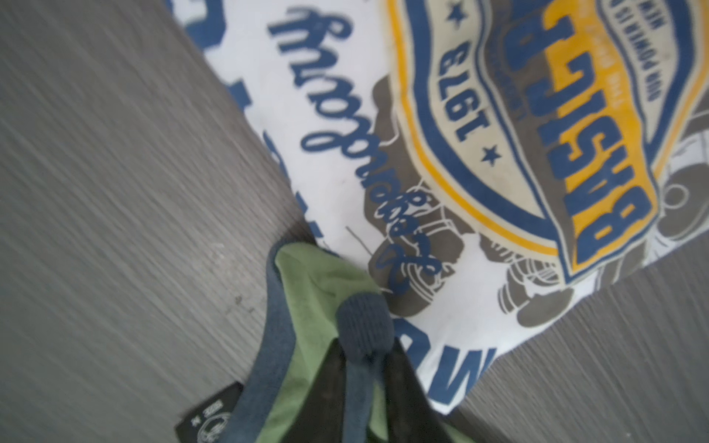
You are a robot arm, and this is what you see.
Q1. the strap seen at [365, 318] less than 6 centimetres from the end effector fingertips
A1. yes

